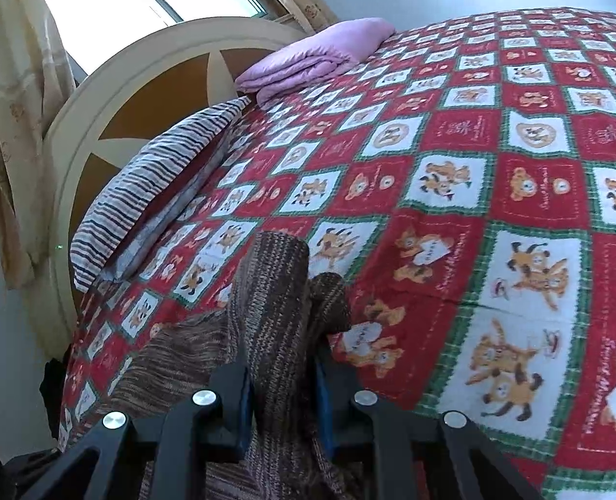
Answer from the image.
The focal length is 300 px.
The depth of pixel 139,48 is 79 cm.
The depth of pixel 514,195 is 21 cm.
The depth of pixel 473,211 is 23 cm.
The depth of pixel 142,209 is 56 cm.
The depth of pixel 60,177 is 70 cm.
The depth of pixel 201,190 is 70 cm.
